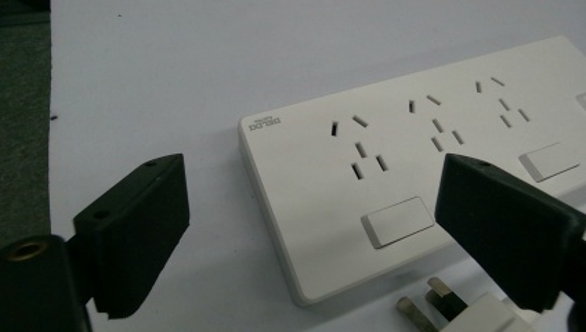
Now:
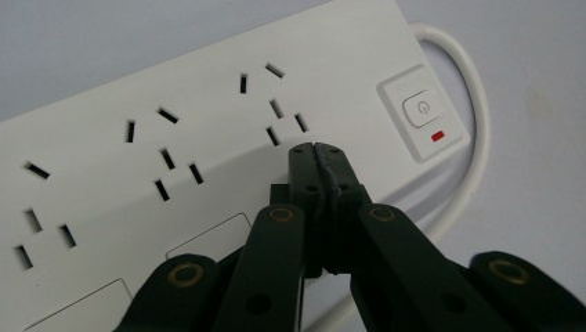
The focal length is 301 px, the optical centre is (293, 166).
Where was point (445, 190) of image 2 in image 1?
out of view
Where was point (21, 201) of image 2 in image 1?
[353, 137]
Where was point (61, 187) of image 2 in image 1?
[375, 133]
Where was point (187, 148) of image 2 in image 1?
[449, 121]
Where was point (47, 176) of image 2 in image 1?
[366, 126]
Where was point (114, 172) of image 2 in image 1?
[405, 129]
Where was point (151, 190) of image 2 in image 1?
[430, 143]
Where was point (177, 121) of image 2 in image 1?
[440, 104]
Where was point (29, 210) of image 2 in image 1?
[357, 144]
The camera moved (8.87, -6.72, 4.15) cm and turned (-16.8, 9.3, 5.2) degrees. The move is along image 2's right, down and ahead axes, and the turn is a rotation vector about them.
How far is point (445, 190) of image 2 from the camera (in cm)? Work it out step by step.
Same point in image 1: out of view, so can't triangulate
Estimated depth: about 15.9 cm
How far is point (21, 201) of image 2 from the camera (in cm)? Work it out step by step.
Same point in image 1: (353, 137)
Lens distortion: small
Without the rotation = (353, 137) rotated by (16.8, -9.3, -5.2) degrees = (299, 40)
Parallax in x = 299 - 21 = 278 px
Pixels from centre = 299 - 293 = 6 px
Depth = (focal length * move right - pixels from centre * move ahead) / parallax = (301 * 8.87 - 6 * 4.15) / 278 = (2669.87 - 24.9) / 278 = 2644.97 / 278 = 9.5 cm
